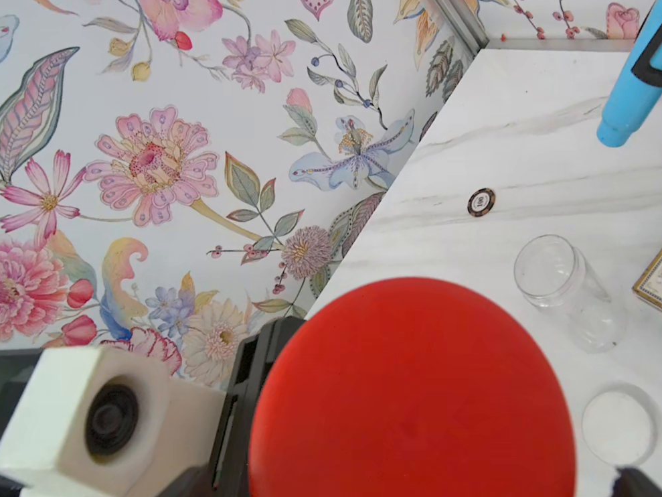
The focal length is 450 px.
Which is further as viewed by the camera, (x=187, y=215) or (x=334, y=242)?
(x=334, y=242)

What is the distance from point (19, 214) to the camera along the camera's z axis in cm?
61.7

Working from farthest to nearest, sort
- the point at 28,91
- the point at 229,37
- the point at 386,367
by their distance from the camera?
the point at 229,37, the point at 28,91, the point at 386,367

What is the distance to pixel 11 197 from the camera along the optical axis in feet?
1.998

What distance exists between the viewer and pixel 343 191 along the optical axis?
0.784 metres

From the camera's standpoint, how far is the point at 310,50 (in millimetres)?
687

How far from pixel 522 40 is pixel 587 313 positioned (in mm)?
509

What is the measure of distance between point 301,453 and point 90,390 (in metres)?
0.064

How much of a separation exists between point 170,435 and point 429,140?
0.643 meters

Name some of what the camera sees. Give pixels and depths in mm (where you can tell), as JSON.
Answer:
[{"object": "empty clear jar", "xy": [567, 290]}, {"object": "poker chip", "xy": [480, 203], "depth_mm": 569}, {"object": "red lid", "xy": [410, 464], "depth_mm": 83}, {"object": "clear round lid", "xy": [618, 424]}]

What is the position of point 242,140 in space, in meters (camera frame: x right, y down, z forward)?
(-0.122, -0.147, 0.691)

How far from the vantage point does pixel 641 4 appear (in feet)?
1.540

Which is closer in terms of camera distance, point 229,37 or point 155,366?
point 155,366

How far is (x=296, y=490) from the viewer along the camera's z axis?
85mm

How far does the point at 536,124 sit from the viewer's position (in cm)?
55.8

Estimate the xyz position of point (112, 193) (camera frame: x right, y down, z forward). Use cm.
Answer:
(-27.7, -6.7, 64.9)

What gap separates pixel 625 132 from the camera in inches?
12.03

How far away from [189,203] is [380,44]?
37.7cm
